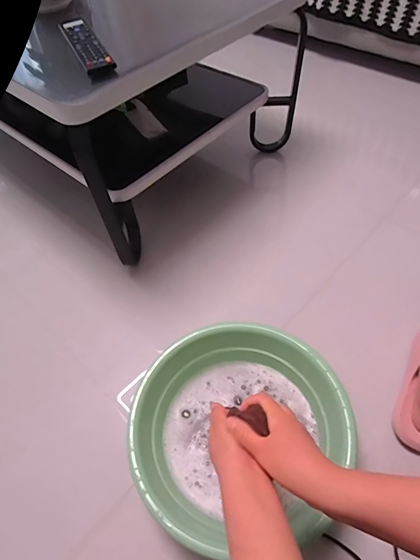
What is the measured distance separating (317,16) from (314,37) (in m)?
0.08

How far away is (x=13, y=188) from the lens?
126.3cm

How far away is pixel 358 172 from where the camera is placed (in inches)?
63.32

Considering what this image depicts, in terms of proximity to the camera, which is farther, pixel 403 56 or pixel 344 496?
pixel 403 56

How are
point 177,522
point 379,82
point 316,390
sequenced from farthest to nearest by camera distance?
point 379,82
point 316,390
point 177,522

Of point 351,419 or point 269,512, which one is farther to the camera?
point 351,419

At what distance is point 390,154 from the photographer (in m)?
1.54

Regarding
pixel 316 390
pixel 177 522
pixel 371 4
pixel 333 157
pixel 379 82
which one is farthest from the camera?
pixel 333 157

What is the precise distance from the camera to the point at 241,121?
104.8cm

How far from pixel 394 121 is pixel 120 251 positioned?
4.215ft

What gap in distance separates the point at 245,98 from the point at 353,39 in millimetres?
628

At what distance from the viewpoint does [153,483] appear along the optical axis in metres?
0.55

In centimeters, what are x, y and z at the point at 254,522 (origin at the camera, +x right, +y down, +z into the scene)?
(4.0, 21.9, 32.7)

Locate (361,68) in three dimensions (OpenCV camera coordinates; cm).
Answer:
(60.2, -84.2, 144.3)

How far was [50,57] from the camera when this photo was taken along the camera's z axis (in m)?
0.84

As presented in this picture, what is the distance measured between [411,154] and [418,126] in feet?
0.37

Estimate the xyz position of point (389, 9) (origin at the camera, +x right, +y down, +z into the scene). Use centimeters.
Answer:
(60.7, -91.2, 122.1)

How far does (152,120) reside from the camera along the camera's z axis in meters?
0.93

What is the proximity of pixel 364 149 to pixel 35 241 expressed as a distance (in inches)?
53.60

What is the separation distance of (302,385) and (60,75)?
2.875 feet

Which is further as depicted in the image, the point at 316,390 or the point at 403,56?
the point at 403,56

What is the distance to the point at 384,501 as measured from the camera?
0.30m

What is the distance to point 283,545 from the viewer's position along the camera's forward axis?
310mm
